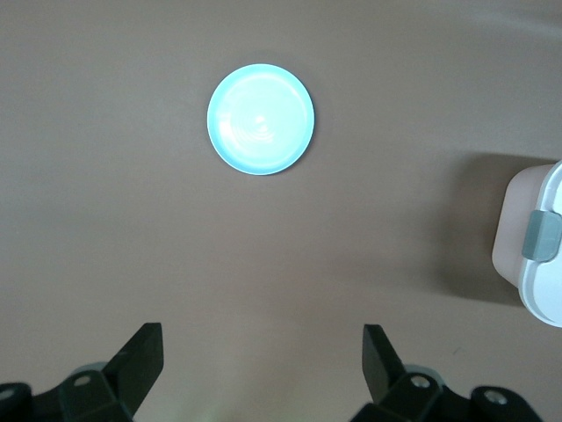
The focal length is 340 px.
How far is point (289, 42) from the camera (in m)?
0.578
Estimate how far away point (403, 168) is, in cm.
58.7
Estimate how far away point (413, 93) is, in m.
0.569
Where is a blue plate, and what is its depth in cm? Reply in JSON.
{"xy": [260, 114], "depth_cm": 59.2}
